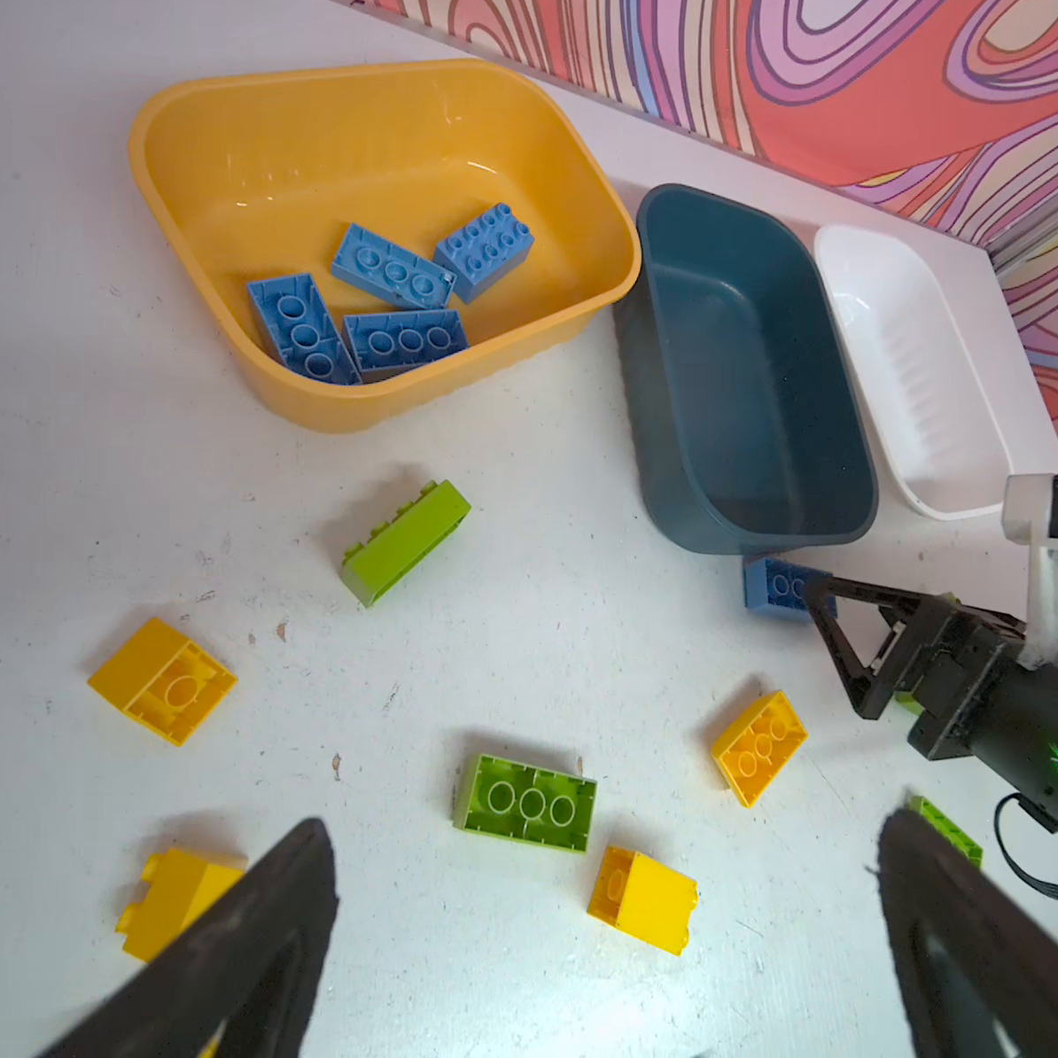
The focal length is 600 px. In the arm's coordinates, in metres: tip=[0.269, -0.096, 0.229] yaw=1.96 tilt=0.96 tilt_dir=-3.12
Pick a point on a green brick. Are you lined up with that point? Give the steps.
Green brick: pixel (526, 805)
Where the gripper would land if lowered vertically: (379, 818)
Gap right in the image ≈ 0.067 m
Gap up in the image ≈ 0.004 m
Image right, in the arm's axes = (cos(yaw), sin(yaw)) = (cos(1.96), sin(1.96)) = (-0.379, 0.925)
Image up, in the arm's axes = (-sin(yaw), cos(yaw)) = (-0.925, -0.379)
Move = gap right · image right + gap up · image up = 0.067 · (-0.379, 0.925) + 0.004 · (-0.925, -0.379) = (-0.029, 0.060) m
Target = tip + move = (0.269, -0.096) + (-0.029, 0.060) = (0.240, -0.036) m
Length of the move = √((-0.029)² + 0.060²) = 0.067 m
Lined up (within 0.02 m)? 0.067 ≥ 0.02, so no
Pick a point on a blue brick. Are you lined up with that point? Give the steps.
Blue brick: pixel (491, 244)
Where the gripper would land if lowered vertically: (379, 818)
Gap right in the image ≈ 0.023 m
Gap up in the image ≈ 0.305 m
Image right, in the arm's axes = (cos(yaw), sin(yaw)) = (cos(1.96), sin(1.96)) = (-0.379, 0.925)
Image up, in the arm's axes = (-sin(yaw), cos(yaw)) = (-0.925, -0.379)
Move = gap right · image right + gap up · image up = 0.023 · (-0.379, 0.925) + 0.305 · (-0.925, -0.379) = (-0.291, -0.094) m
Target = tip + move = (0.269, -0.096) + (-0.291, -0.094) = (-0.022, -0.190) m
Length of the move = √((-0.291)² + (-0.094)²) = 0.306 m
Lined up (within 0.02 m)? 0.306 ≥ 0.02, so no
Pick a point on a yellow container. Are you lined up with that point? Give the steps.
Yellow container: pixel (391, 147)
Where the gripper would land if lowered vertically: (379, 818)
Gap right in the image ≈ -0.044 m, ignoring height (the point only appears right of the landing spot because of the viewpoint)
Gap up in the image ≈ 0.352 m
Image right, in the arm's axes = (cos(yaw), sin(yaw)) = (cos(1.96), sin(1.96)) = (-0.379, 0.925)
Image up, in the arm's axes = (-sin(yaw), cos(yaw)) = (-0.925, -0.379)
Move = gap right · image right + gap up · image up = -0.044 · (-0.379, 0.925) + 0.352 · (-0.925, -0.379) = (-0.309, -0.174) m
Target = tip + move = (0.269, -0.096) + (-0.309, -0.174) = (-0.040, -0.270) m
Length of the move = √((-0.309)² + (-0.174)²) = 0.355 m
Lined up (within 0.02 m)? 0.355 ≥ 0.02, so no
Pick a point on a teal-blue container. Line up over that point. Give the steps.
Teal-blue container: pixel (745, 413)
Where the gripper would land if lowered vertically: (379, 818)
Gap right in the image ≈ 0.237 m
Gap up in the image ≈ 0.262 m
Image right, in the arm's axes = (cos(yaw), sin(yaw)) = (cos(1.96), sin(1.96)) = (-0.379, 0.925)
Image up, in the arm's axes = (-sin(yaw), cos(yaw)) = (-0.925, -0.379)
Move = gap right · image right + gap up · image up = 0.237 · (-0.379, 0.925) + 0.262 · (-0.925, -0.379) = (-0.332, 0.120) m
Target = tip + move = (0.269, -0.096) + (-0.332, 0.120) = (-0.063, 0.024) m
Length of the move = √((-0.332)² + 0.120²) = 0.353 m
Lined up to begin with (within 0.02 m)? 0.353 ≥ 0.02, so no
